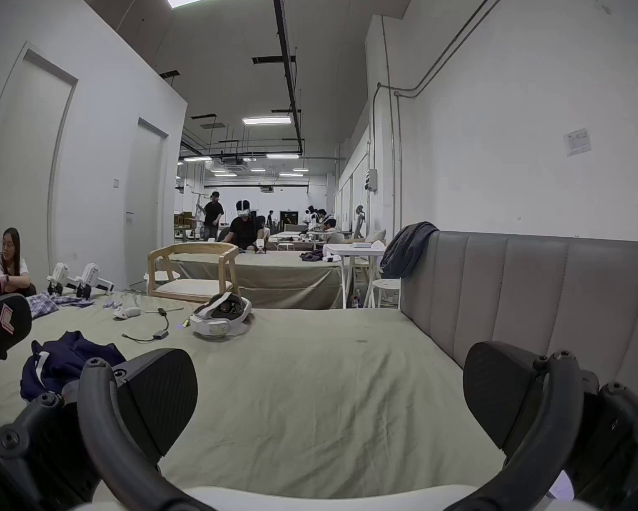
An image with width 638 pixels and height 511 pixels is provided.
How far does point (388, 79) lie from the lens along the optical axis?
3372mm

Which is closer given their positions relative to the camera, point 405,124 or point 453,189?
point 453,189

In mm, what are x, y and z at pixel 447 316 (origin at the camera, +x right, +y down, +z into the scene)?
(392, 199, 653)

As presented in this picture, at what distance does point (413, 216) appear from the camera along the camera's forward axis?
11.912 feet

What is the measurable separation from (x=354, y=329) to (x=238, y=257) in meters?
1.899

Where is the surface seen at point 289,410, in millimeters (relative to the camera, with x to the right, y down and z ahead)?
(-65, 334, 443)

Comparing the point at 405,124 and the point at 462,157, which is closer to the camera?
the point at 462,157

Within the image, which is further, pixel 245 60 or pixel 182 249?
pixel 245 60

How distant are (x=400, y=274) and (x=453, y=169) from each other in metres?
2.415

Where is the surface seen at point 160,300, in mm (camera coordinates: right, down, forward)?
(-820, 251, 1046)

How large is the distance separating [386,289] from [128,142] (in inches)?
134.88

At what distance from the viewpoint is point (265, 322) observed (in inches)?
36.33

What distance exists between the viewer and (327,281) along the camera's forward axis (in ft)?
7.144

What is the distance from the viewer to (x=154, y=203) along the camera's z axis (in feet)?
10.240

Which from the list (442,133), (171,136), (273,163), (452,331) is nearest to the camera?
(452,331)

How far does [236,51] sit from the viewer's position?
4.004 meters

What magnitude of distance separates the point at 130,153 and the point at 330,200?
568.8cm

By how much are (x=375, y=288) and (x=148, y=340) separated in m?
1.440

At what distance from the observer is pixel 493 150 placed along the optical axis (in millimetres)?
1747

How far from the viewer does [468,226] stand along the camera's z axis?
233.2 centimetres

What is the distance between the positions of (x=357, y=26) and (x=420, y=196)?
406.7cm

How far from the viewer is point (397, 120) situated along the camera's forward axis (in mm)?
3480

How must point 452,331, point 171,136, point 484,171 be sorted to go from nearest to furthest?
1. point 452,331
2. point 484,171
3. point 171,136
